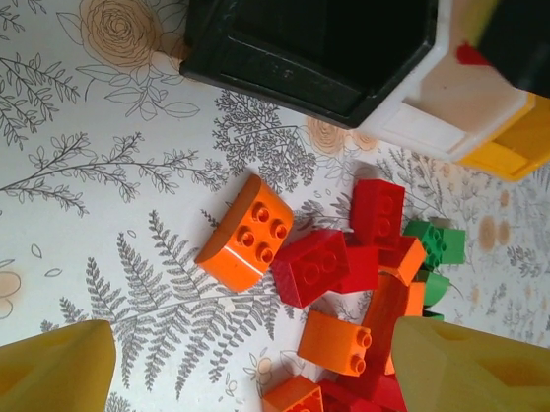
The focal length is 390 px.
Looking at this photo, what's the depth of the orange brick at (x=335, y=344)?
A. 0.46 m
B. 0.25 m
B.
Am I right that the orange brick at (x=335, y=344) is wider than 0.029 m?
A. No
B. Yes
B.
